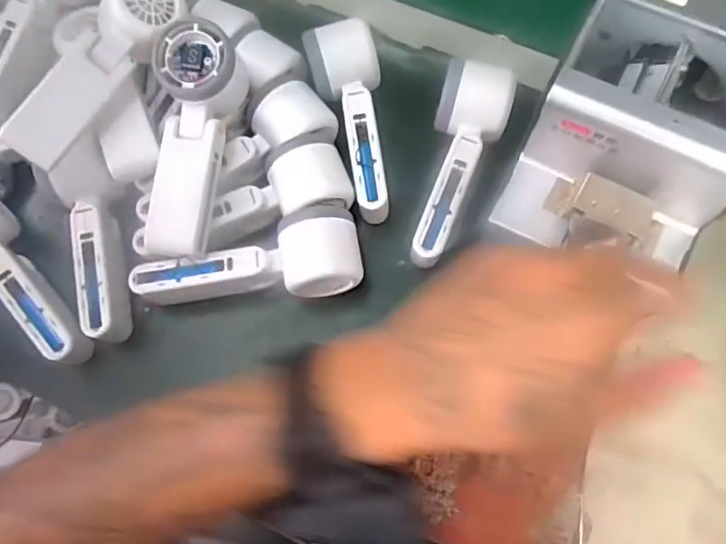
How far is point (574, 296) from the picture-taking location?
0.739 feet

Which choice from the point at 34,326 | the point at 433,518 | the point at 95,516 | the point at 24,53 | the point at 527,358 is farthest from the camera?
the point at 24,53

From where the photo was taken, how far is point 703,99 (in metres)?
0.376

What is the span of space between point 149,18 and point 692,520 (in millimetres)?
507

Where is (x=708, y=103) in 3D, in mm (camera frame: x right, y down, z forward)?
(229, -112, 375)

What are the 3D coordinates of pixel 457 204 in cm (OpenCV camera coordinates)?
(6.9, -4.9, 41.4)

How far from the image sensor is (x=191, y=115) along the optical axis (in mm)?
407

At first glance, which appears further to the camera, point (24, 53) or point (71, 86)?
point (24, 53)

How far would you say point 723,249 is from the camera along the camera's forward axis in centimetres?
42.4

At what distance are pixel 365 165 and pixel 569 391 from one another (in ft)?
0.831

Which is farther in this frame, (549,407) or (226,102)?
(226,102)

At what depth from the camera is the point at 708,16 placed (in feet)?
1.075

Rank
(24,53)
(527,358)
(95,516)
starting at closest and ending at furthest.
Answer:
1. (527,358)
2. (95,516)
3. (24,53)

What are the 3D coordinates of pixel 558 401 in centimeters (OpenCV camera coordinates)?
(7.8, 5.2, 22.6)

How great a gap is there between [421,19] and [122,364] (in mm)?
383

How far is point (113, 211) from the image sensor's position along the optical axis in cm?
43.5

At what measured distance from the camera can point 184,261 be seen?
398 millimetres

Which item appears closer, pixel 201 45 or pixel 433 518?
pixel 433 518

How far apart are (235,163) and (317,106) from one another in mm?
78

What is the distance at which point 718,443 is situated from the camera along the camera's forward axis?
15.26 inches

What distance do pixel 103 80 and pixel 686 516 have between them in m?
0.499

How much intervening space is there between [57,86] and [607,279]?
1.204 ft

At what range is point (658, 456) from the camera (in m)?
0.386
